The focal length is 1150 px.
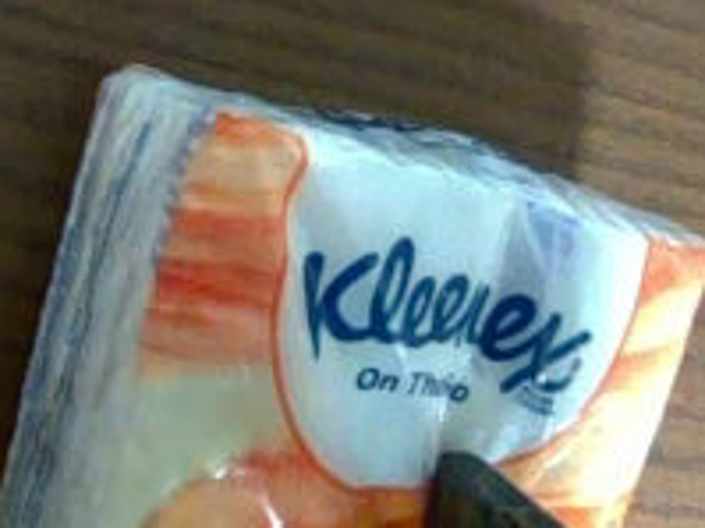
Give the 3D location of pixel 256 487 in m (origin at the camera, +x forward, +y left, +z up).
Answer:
(0.087, 0.007, -0.016)

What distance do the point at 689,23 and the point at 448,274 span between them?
54mm

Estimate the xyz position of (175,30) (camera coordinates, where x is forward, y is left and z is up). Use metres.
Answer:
(0.101, 0.016, 0.021)

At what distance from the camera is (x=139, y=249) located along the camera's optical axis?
0.081 metres

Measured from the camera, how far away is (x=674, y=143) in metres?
0.132

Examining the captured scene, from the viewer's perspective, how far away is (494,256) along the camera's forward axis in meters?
0.092

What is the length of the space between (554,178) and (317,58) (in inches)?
1.17

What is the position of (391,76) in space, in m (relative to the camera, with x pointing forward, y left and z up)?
(0.113, -0.003, 0.018)

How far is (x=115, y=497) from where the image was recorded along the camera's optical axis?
3.28 inches

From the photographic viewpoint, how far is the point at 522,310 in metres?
0.094

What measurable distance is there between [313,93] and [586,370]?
0.034 m

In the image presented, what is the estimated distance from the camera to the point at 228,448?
0.280 feet

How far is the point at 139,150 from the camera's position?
0.084 metres

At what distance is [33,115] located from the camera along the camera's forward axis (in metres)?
0.097

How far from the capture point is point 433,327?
9.1cm

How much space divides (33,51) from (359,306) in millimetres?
36
